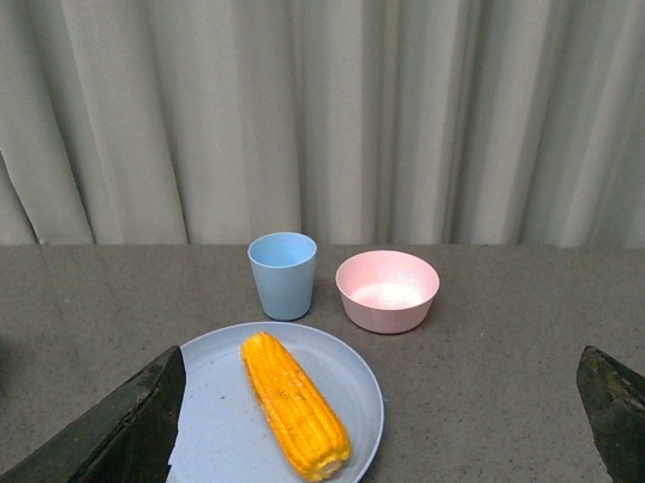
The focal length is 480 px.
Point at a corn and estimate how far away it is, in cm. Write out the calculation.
Pixel: (311, 434)
Edge pixels: (268, 422), (316, 388)
Apparent size = sqrt((316 - 268)^2 + (422 - 388)^2) = 59 px
Physical size ≈ 4.8 cm
Distance from the camera = focal length * physical size / apparent size = 480 * 4.8 / 59 = 39.1 cm
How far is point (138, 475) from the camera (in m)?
0.08
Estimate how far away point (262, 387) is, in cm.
41.5
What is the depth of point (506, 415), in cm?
43.7
